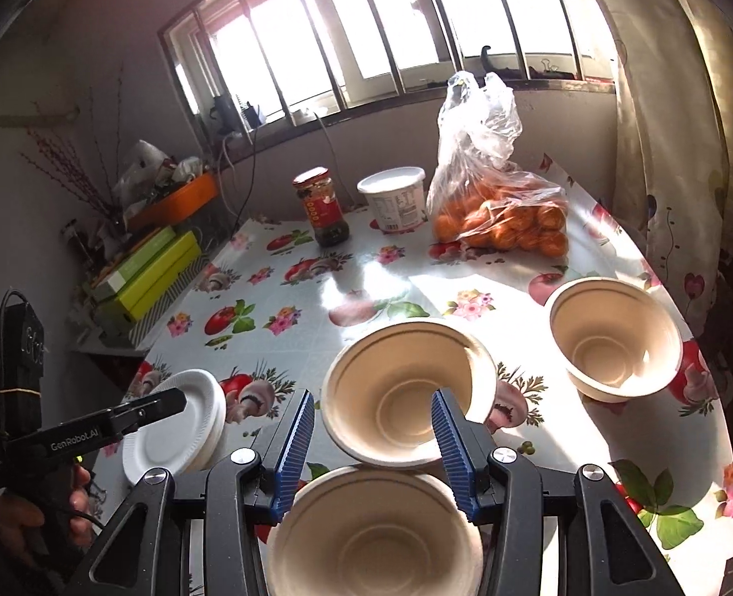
Of the spot at <472, 409> and the spot at <469, 284>, which sits deeper in the scene? the spot at <469, 284>
What distance separates the spot at <626, 269> from the spot at <497, 142> in inches? 8.5 inches
How far is the spot at <472, 409> located from the spot at <291, 441> in inches? 5.9 inches
Out of the spot at <558, 441> and the spot at <499, 283>, which is closer in? the spot at <558, 441>
